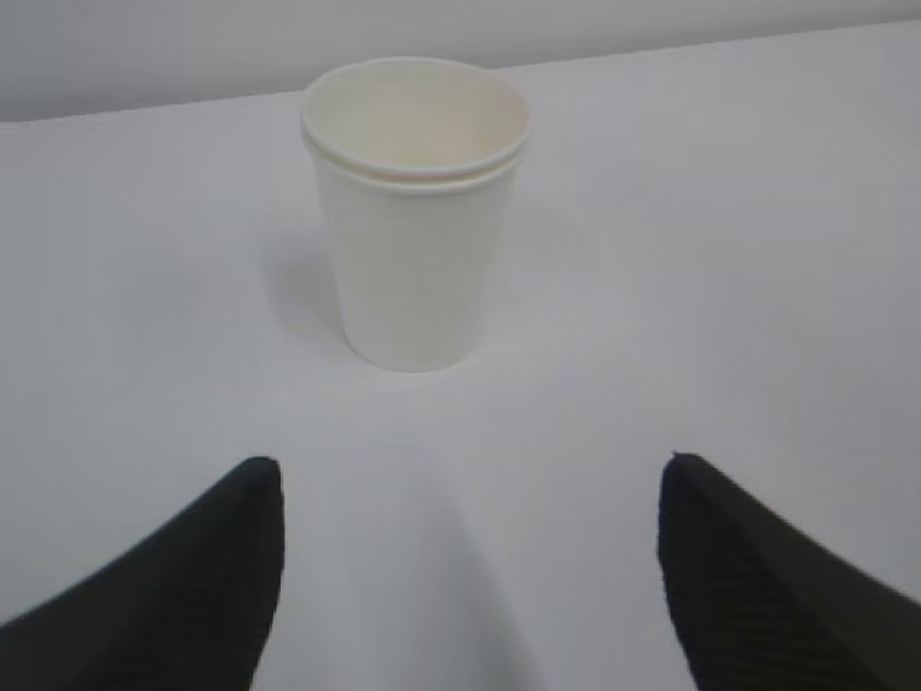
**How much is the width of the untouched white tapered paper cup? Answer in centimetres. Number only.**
5.7

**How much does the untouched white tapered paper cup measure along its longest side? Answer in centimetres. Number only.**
10.5

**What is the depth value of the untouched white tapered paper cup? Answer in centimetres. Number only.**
19.6

